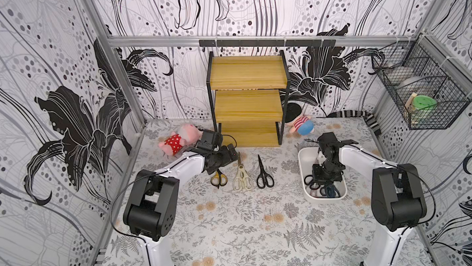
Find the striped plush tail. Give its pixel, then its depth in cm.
(369, 117), 123.4 cm
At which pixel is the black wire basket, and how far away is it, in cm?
(424, 84), 80.1 cm
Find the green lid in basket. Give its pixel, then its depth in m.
(419, 102), 0.810 m
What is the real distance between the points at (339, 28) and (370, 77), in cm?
30.3
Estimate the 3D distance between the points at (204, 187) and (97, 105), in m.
0.508
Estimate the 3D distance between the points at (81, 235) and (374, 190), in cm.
93.2
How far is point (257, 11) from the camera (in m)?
0.875
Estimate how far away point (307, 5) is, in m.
0.862
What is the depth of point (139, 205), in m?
0.515
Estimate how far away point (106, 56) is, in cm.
95.9
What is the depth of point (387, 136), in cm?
117.2
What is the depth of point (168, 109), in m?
1.228
